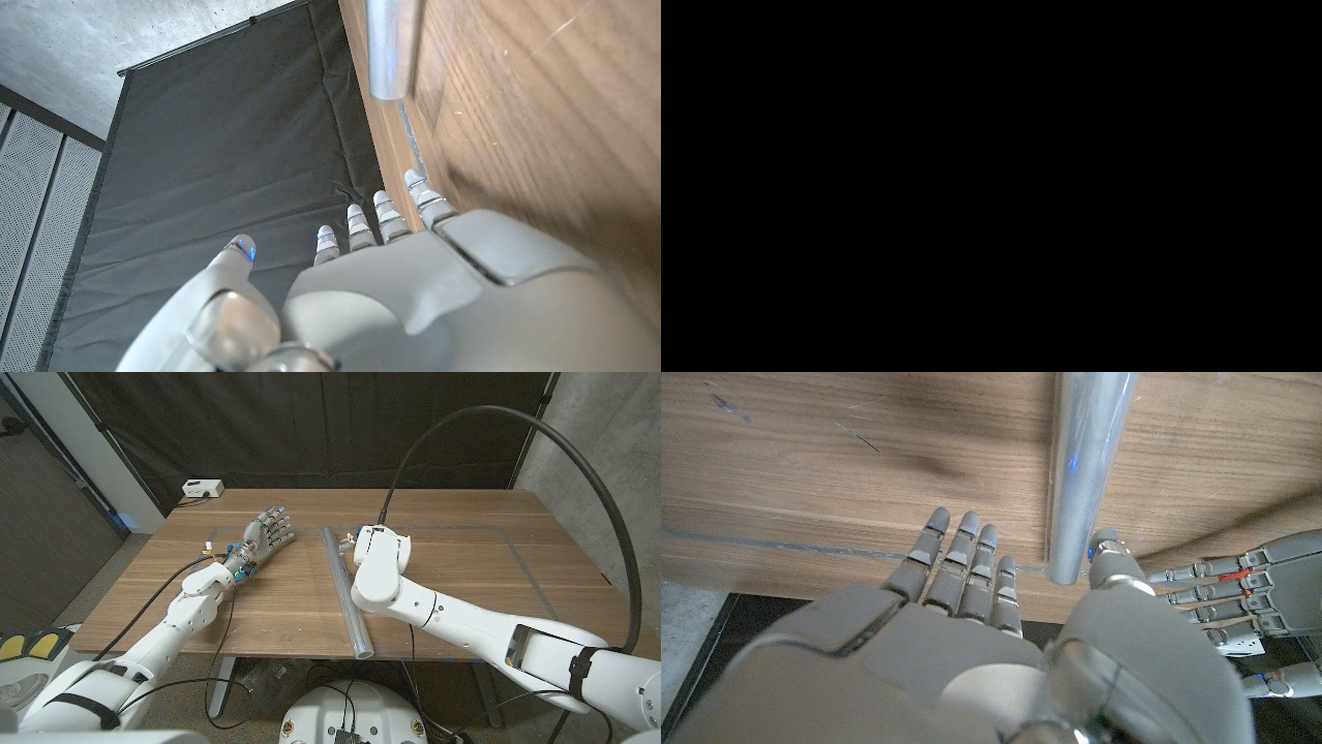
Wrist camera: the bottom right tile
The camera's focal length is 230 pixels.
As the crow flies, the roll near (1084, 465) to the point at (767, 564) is 57 cm.
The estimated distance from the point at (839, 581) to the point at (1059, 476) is 48 cm.
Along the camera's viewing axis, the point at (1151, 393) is 17 cm out.
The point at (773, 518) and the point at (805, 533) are 4 cm apart.
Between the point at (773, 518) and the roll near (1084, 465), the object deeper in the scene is the point at (773, 518).
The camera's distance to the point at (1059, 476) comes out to 21 cm.
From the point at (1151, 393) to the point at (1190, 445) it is 7 cm.
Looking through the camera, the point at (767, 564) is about 43 cm away.
